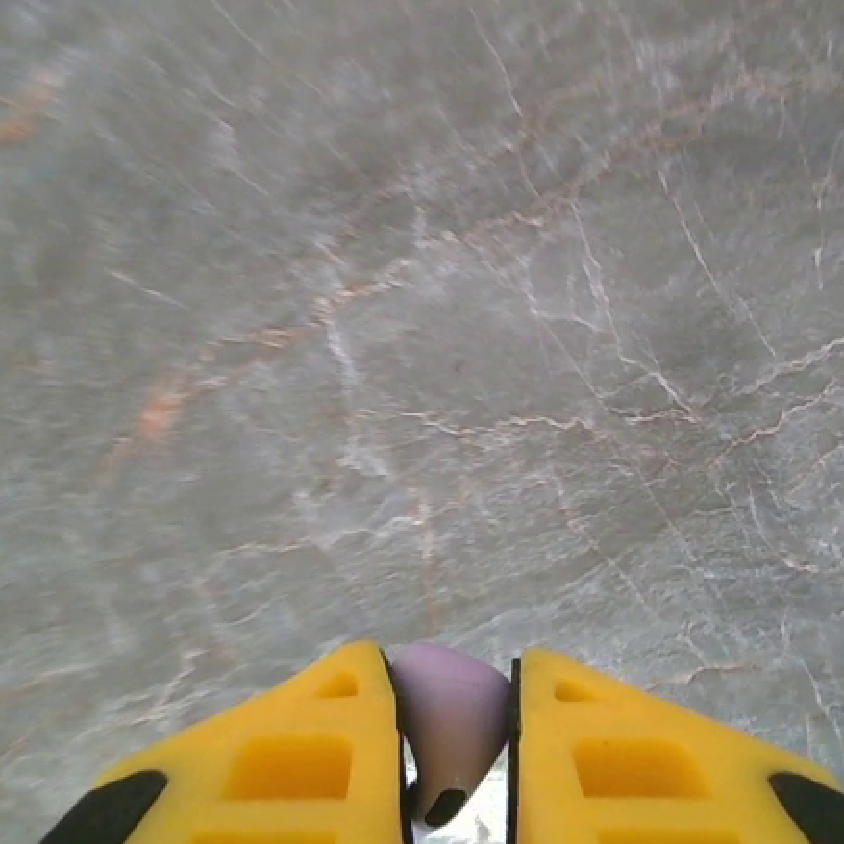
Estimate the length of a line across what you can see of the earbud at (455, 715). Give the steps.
Physical size: about 1.7 cm
Edges: (447, 648), (466, 803)
Size in the image = sqrt((466 - 447)^2 + (803 - 648)^2) = 156 px
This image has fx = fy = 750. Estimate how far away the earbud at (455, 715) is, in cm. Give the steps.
Depth = focal length * physical size / size in the image = 750 * 1.7 / 156 = 8.2 cm
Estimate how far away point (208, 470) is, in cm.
21.5
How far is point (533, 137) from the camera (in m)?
0.183
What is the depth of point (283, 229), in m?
0.203
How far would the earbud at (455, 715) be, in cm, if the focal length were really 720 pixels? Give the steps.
Depth = focal length * physical size / size in the image = 720 * 1.7 / 156 = 7.8 cm
